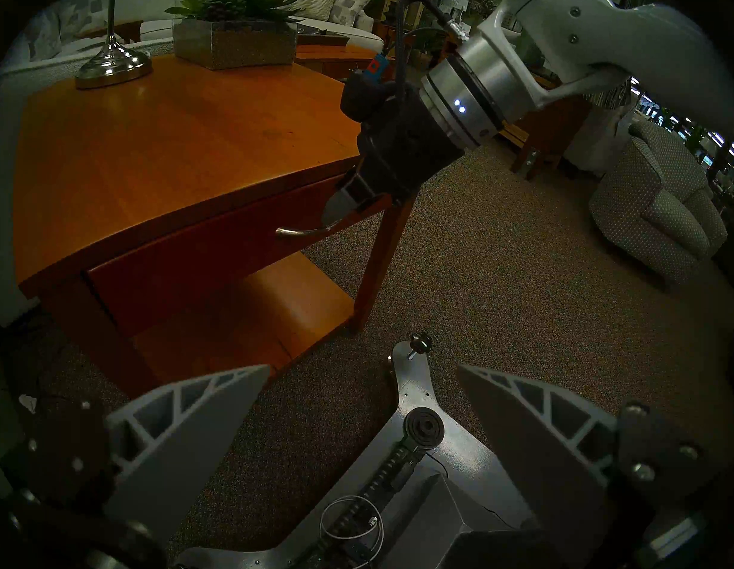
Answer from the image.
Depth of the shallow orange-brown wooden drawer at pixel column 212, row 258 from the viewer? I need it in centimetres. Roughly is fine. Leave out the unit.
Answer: 27
